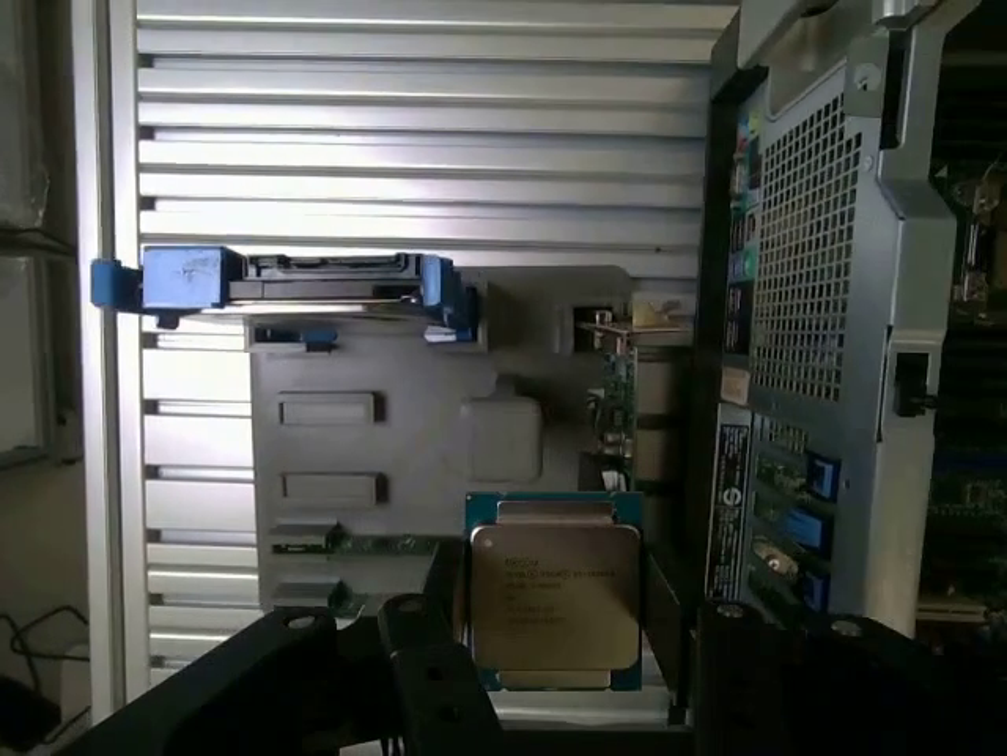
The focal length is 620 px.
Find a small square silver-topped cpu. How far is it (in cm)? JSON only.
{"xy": [554, 589], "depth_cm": 14.0}
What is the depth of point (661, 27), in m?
0.343
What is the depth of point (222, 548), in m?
0.373
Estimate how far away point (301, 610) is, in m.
0.100
